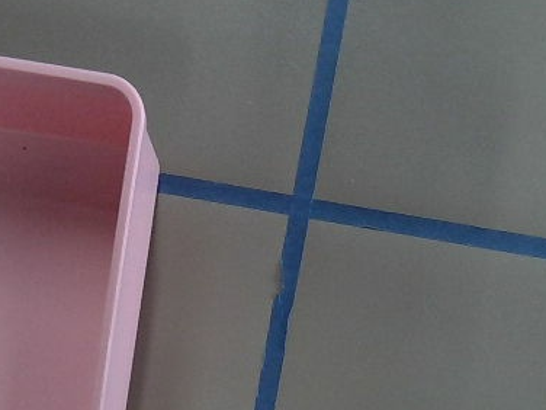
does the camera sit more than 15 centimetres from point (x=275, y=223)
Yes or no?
yes
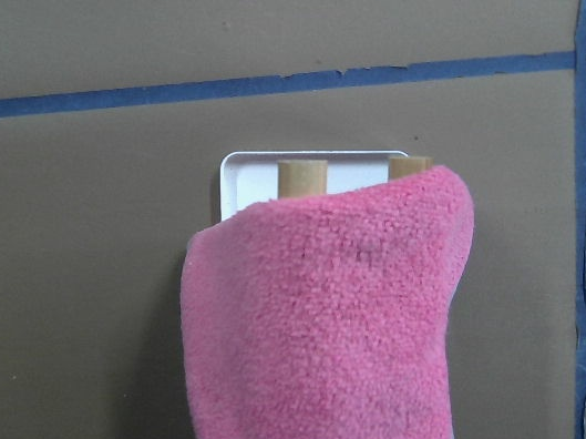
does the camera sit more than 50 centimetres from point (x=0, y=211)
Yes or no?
no
